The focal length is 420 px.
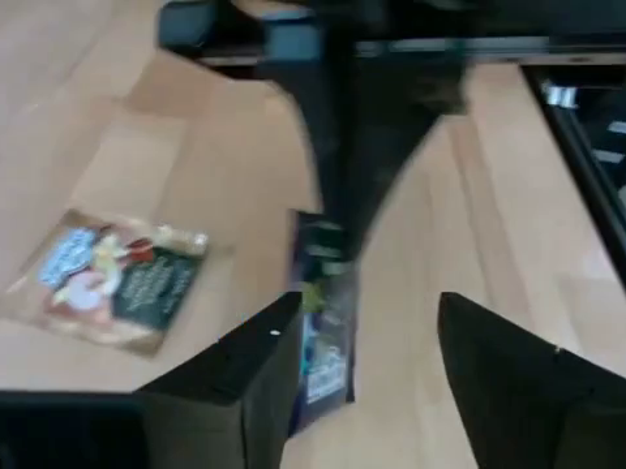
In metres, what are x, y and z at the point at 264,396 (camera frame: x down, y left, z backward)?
(0.027, 0.008, -0.071)

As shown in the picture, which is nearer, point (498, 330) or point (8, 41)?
point (498, 330)

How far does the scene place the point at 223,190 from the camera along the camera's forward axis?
25.7 cm

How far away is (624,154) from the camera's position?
52.1 centimetres

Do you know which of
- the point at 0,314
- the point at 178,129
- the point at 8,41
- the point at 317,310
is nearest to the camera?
the point at 317,310

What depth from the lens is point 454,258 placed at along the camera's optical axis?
25.0 cm

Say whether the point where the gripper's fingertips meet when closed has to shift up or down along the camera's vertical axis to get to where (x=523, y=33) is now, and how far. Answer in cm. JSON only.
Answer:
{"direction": "up", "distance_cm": 7.7}

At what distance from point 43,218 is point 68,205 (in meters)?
0.014

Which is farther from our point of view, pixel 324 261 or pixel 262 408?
pixel 324 261

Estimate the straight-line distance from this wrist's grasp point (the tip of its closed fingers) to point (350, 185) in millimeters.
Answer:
64

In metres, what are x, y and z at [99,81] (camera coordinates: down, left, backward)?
(-0.110, 0.153, -0.306)

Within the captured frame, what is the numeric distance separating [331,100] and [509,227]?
0.181 meters

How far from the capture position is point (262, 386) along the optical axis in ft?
0.227

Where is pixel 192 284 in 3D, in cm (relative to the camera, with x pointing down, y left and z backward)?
(2.5, 6.0, -21.3)

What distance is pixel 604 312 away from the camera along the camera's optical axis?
242mm

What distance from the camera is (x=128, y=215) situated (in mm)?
234

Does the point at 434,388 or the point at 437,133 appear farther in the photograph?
the point at 437,133

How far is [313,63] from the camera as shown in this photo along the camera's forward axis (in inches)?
5.69

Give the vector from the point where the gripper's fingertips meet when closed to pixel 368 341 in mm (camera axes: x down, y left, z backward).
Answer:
(33, -15, -98)

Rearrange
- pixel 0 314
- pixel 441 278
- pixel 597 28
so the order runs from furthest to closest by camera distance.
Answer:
pixel 441 278, pixel 0 314, pixel 597 28

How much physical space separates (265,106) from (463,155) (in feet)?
0.507

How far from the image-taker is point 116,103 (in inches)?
11.52

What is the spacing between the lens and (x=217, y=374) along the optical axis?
0.208 ft

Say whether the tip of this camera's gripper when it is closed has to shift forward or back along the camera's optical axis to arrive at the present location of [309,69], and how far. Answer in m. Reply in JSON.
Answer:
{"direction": "forward", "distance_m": 0.038}

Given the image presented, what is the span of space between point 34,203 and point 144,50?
0.172 m

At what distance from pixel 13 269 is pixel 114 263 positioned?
4.5 cm

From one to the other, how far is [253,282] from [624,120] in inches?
19.95
